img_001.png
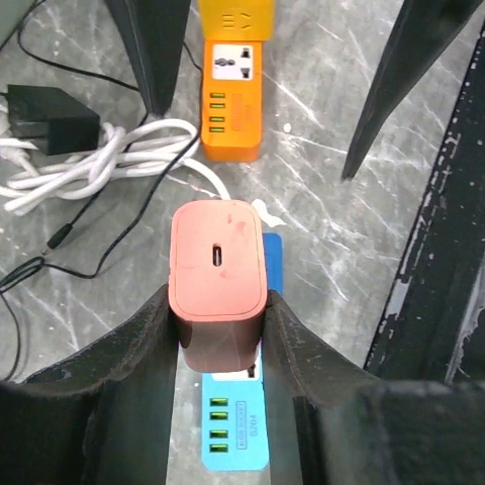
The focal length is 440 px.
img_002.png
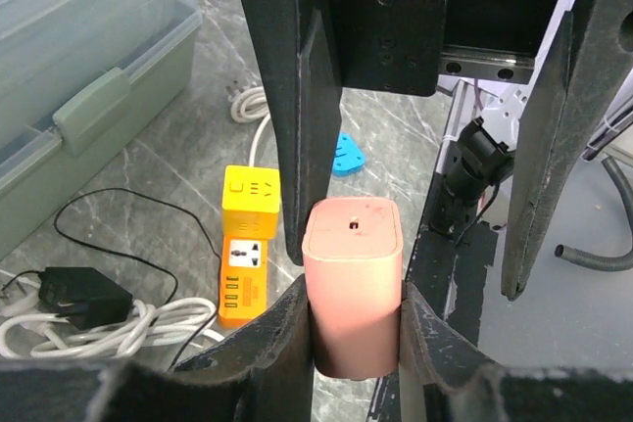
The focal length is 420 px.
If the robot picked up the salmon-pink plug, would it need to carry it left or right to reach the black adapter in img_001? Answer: left
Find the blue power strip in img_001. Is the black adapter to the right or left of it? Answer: left
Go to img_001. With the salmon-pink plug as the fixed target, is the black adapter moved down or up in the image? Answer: down
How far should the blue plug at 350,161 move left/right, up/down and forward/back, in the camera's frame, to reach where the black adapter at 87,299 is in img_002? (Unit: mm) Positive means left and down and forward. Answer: (+218, +169, -253)
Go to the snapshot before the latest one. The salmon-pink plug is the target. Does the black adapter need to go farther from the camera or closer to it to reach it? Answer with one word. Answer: closer
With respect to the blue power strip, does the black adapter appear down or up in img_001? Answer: up
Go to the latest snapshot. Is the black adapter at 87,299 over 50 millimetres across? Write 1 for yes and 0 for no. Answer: 1
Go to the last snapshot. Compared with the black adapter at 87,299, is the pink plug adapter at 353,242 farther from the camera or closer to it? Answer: closer
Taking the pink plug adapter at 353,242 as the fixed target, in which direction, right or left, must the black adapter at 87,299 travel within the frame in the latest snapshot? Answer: right
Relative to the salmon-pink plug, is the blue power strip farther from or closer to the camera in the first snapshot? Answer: farther
